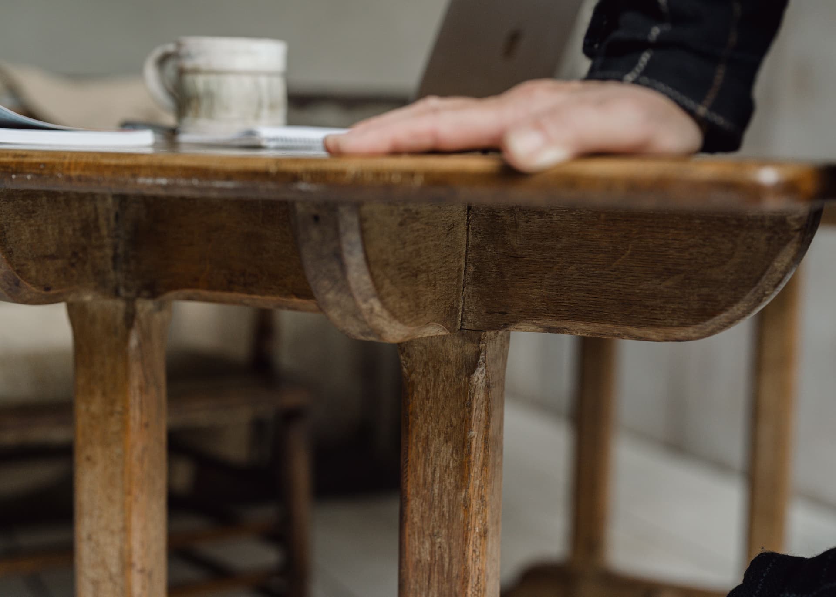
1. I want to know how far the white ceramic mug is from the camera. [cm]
115.2 centimetres
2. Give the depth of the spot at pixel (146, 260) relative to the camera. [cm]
104.7 centimetres
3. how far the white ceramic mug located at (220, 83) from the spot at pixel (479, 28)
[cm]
22.5 centimetres
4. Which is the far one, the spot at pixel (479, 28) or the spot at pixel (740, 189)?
the spot at pixel (479, 28)
